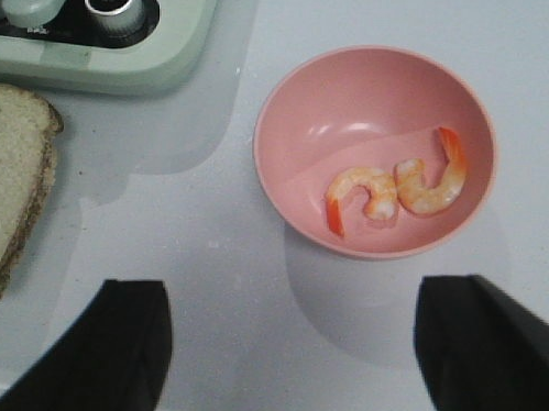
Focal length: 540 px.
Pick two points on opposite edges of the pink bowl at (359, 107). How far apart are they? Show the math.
Physical size ≈ 13.4 cm
Edges: (254, 152), (495, 152)
Apparent size = 495 - 254 = 241 px
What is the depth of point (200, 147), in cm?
37.8
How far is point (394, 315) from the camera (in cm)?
32.2
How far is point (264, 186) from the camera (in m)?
0.294
